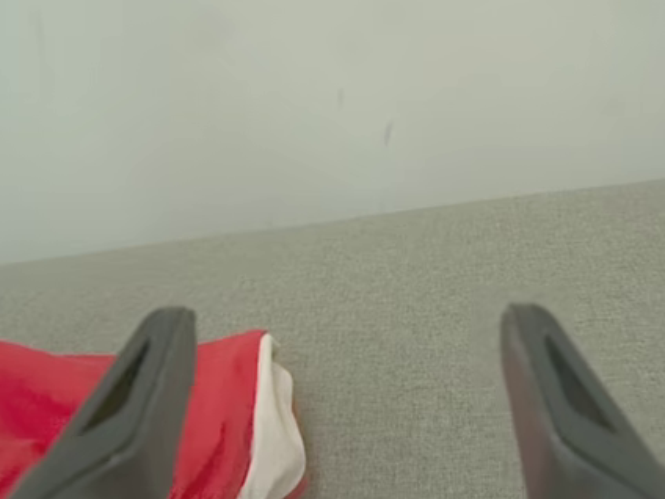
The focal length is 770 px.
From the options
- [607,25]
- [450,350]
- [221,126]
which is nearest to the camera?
[450,350]

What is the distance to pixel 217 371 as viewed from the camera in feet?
0.905

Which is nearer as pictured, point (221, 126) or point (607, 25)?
point (607, 25)

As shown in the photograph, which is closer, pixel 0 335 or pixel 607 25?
pixel 0 335

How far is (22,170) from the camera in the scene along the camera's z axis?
677mm

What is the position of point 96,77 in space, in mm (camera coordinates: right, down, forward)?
(-190, -138, 624)

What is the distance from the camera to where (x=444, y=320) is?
352mm

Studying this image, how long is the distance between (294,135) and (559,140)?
212 mm

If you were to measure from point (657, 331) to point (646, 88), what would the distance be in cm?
31.2

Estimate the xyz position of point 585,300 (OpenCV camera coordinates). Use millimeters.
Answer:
(115, 23, 344)

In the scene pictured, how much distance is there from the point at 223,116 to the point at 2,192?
222 millimetres

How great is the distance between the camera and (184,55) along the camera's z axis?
1.985 feet

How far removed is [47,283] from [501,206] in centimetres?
28.2

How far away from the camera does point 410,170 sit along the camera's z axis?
2.053ft

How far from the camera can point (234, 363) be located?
0.276m

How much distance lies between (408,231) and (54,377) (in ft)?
0.730

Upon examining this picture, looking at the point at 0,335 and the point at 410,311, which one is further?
the point at 0,335

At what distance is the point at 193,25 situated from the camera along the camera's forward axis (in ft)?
1.943

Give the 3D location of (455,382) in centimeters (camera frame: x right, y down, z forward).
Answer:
(5.1, 5.4, 31.3)

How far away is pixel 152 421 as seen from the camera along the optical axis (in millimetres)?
88

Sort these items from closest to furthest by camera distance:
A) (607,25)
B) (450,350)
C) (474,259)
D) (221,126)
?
(450,350)
(474,259)
(607,25)
(221,126)

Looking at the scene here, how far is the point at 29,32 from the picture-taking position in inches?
24.16

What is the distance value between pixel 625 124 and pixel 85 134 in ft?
1.439
